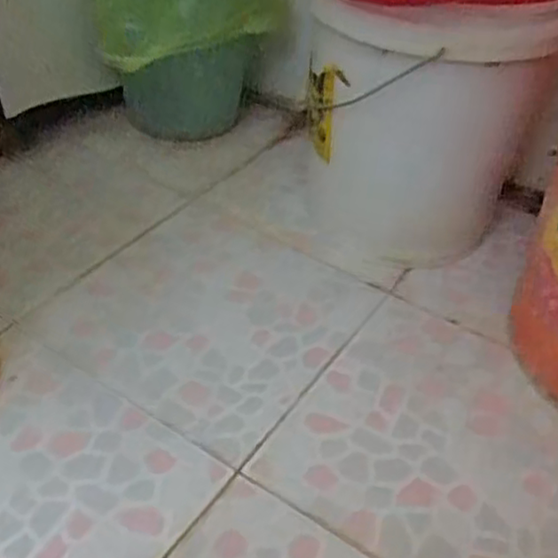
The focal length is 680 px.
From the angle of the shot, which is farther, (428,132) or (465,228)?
(465,228)

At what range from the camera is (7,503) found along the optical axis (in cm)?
56.3

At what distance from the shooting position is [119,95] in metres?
1.012

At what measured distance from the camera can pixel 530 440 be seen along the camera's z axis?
0.675m

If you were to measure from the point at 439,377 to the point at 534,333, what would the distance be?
10.5cm

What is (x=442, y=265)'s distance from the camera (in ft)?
2.828

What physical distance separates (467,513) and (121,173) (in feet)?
1.968

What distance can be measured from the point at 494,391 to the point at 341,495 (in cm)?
22.0

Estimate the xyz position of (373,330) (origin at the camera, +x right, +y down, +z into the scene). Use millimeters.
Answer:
(101, 55, 742)

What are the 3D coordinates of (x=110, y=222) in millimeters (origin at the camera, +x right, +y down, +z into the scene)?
(-213, -72, 854)

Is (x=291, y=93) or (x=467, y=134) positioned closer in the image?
(x=467, y=134)

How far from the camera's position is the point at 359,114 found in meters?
0.732

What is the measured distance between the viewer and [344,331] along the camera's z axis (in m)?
0.736

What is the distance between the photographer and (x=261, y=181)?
957 millimetres

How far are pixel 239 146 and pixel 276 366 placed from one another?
0.437 metres

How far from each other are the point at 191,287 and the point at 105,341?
0.400ft

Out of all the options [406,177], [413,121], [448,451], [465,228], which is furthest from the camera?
[465,228]

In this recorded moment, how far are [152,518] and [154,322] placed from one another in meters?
0.247

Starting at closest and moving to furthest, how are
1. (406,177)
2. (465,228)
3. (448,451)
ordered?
(448,451) < (406,177) < (465,228)

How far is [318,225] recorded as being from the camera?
0.941 meters

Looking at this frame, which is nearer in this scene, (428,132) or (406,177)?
(428,132)

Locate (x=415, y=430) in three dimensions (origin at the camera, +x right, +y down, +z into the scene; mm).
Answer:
(131, 145, 664)

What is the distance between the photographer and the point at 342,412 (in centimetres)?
66.8
